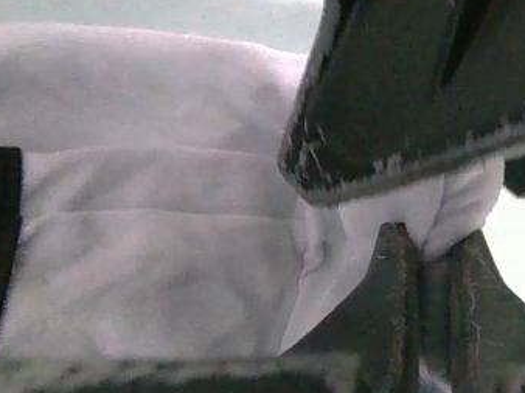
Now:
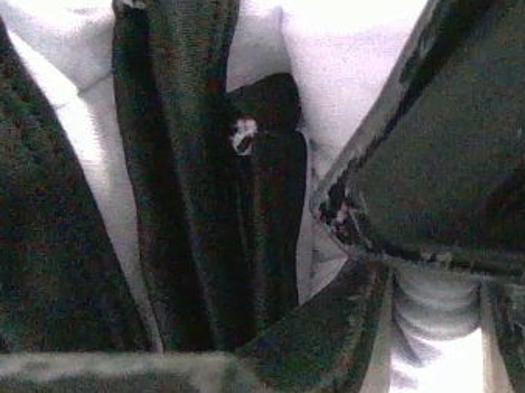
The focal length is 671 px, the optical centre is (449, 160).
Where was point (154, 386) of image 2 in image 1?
on the gripper
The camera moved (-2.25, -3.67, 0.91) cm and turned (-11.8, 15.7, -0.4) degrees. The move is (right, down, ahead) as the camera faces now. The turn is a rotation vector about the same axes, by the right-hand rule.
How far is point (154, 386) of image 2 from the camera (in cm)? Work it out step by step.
In image 1: it moves with the camera, so can't triangulate
Depth ~ 3.4 cm
